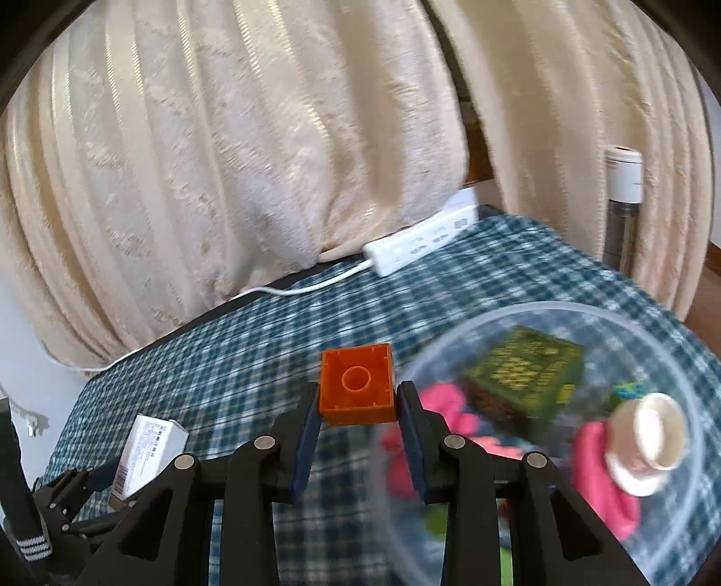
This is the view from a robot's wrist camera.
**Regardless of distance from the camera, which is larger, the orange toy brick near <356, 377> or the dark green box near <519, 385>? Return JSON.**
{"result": "dark green box"}

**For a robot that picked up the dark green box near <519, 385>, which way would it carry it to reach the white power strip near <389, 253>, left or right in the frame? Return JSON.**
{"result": "left"}

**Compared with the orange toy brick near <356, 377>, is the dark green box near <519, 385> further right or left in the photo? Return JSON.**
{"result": "right"}

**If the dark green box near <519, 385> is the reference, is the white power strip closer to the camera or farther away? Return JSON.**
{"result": "farther"}

